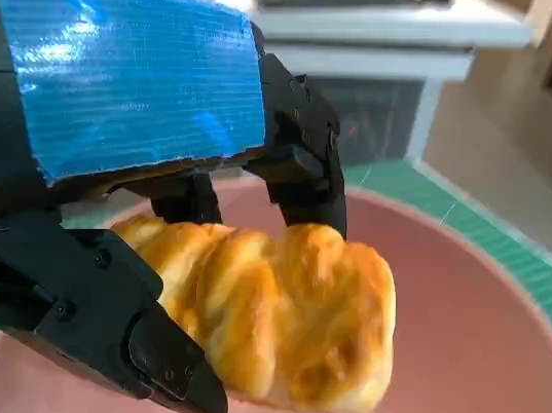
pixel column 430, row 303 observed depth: 8.0 in
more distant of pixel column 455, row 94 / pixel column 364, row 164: pixel column 455, row 94
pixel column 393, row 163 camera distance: 17.9 in
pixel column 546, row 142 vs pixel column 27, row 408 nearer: pixel column 27, row 408
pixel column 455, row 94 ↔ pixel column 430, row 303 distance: 111.2 in
